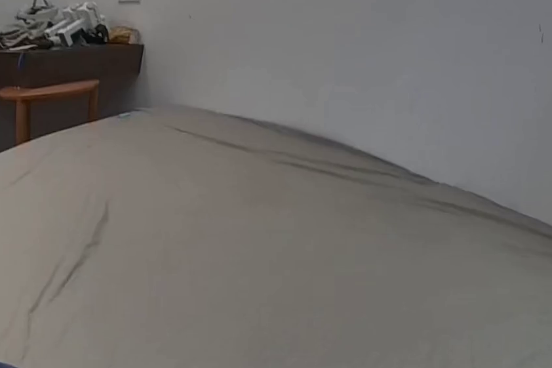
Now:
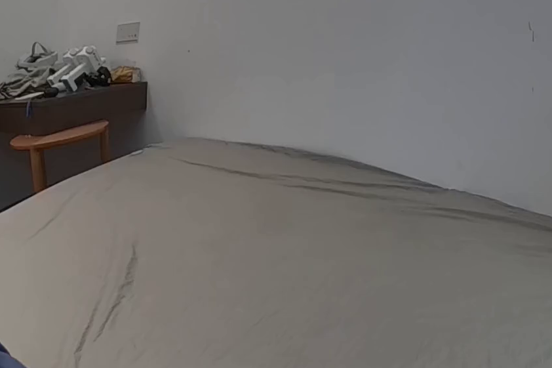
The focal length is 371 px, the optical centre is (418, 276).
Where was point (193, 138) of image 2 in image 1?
[183, 106]
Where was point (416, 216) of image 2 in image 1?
[405, 205]
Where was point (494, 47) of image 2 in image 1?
[500, 44]
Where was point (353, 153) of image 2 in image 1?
[345, 137]
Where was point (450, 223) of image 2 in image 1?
[438, 215]
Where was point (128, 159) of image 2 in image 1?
[114, 121]
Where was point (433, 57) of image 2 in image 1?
[437, 47]
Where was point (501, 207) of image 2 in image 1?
[491, 206]
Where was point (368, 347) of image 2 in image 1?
[346, 334]
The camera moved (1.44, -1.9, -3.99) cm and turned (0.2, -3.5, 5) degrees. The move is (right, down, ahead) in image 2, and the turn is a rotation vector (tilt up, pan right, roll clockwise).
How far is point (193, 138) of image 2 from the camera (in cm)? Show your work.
Match in image 1: (183, 106)
Lens distortion: too large to triangulate
Depth ≈ 139.6 cm
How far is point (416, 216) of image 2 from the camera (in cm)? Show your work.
Match in image 1: (405, 205)
Lens distortion: small
Corrected for the turn = (405, 205) rotated by (-0.2, 3.5, -5) degrees = (422, 207)
Disparity in y = 207 − 216 = -9 px, too small to triangulate
Depth ≈ 107.5 cm
